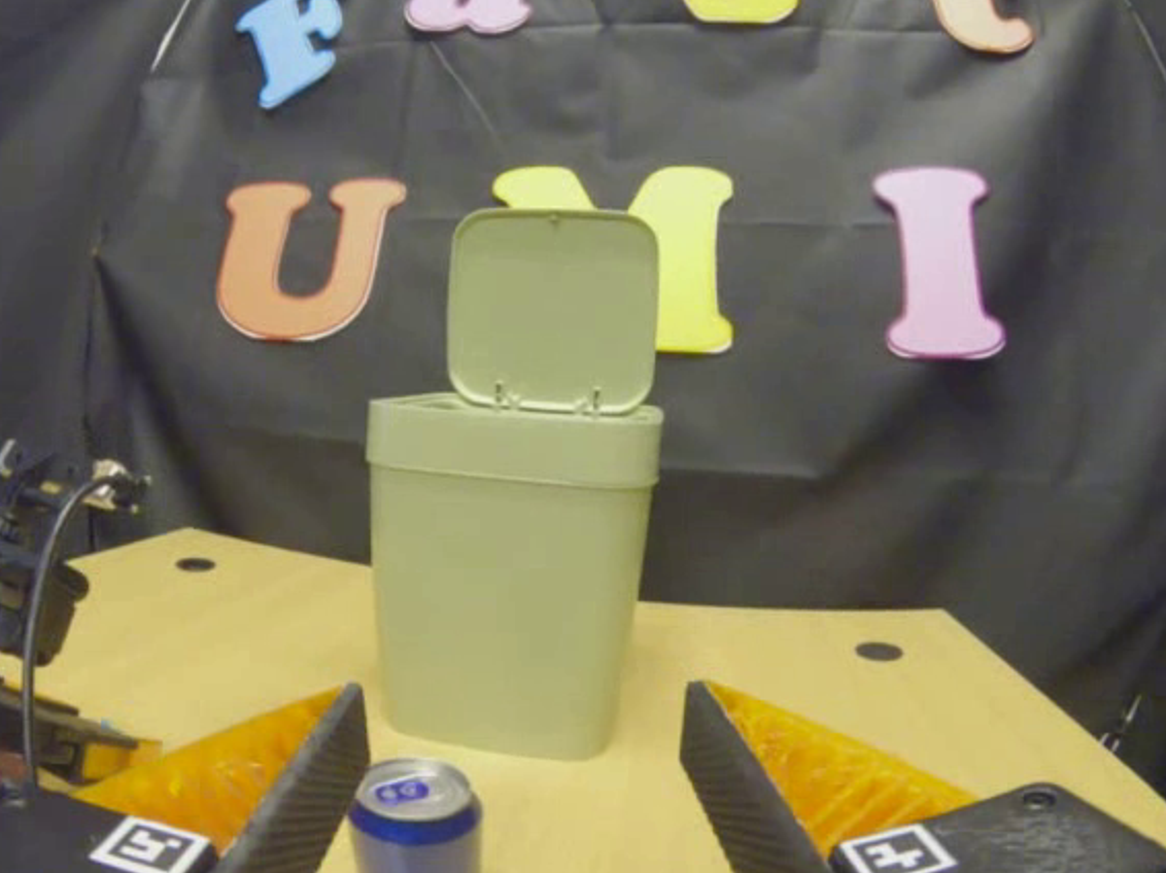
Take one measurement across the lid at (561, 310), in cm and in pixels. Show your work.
Real size ≈ 18.8 cm
Endpoints: (449, 307), (655, 313)
Size in pixels = √((655 − 449)² + (313 − 307)²) = 206 px
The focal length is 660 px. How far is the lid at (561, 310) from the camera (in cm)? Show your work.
Distance from the camera = focal length × real size ÷ size in pixels = 660 × 18.8 ÷ 206 = 60.2 cm
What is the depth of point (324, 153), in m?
0.978
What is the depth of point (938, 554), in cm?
73.3
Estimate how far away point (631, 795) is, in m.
0.385
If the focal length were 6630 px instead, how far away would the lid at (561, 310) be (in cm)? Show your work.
Distance from the camera = focal length × real size ÷ size in pixels = 6630 × 18.8 ÷ 206 = 605.1 cm
